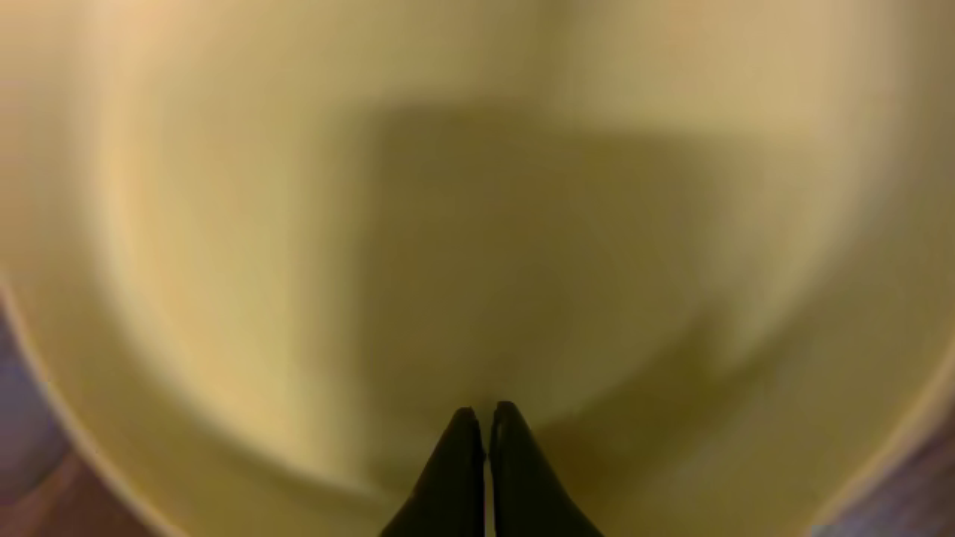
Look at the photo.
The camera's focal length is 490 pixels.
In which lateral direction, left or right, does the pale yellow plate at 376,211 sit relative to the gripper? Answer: left
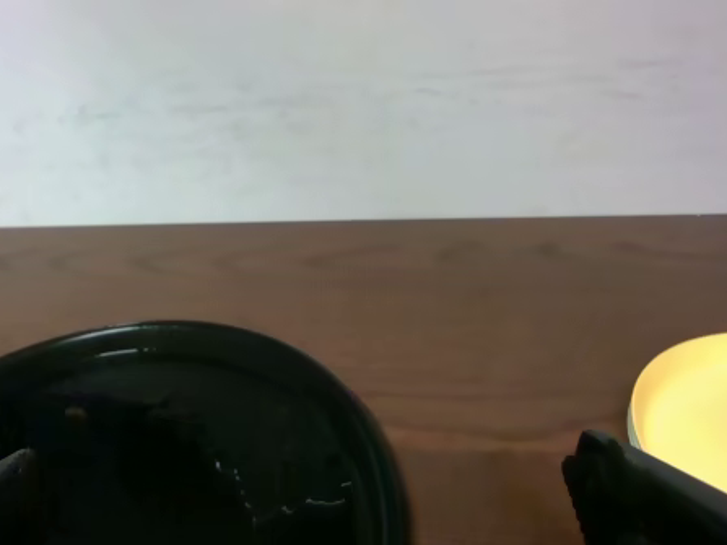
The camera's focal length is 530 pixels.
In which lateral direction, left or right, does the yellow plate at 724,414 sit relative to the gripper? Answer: right
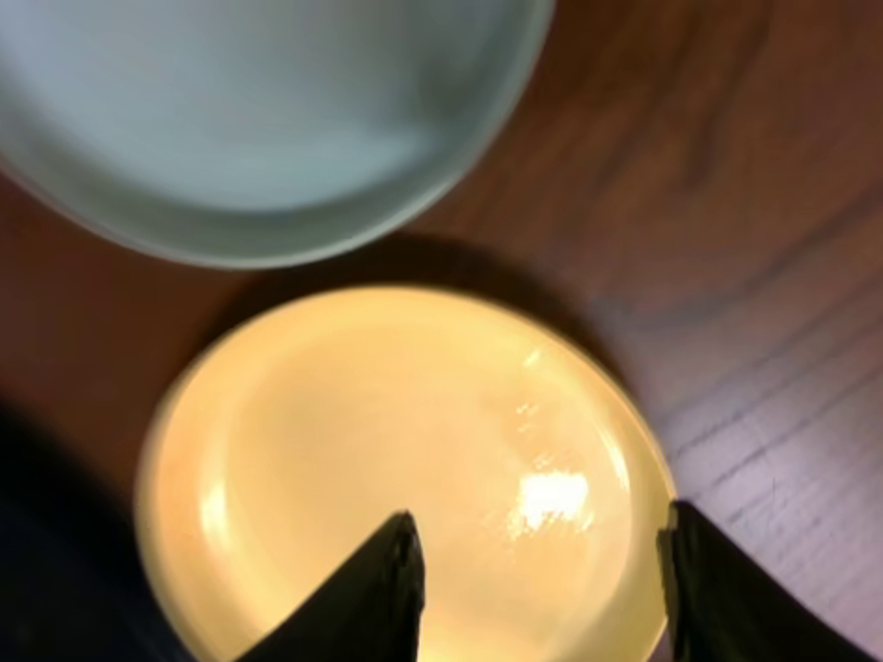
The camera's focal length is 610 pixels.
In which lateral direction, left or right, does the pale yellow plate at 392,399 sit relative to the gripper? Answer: left
